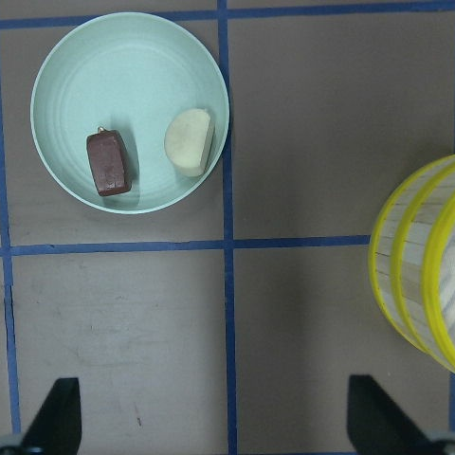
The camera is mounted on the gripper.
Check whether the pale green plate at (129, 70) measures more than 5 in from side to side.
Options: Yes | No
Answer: Yes
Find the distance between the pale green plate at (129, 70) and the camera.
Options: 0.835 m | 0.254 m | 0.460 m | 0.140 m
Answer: 0.460 m
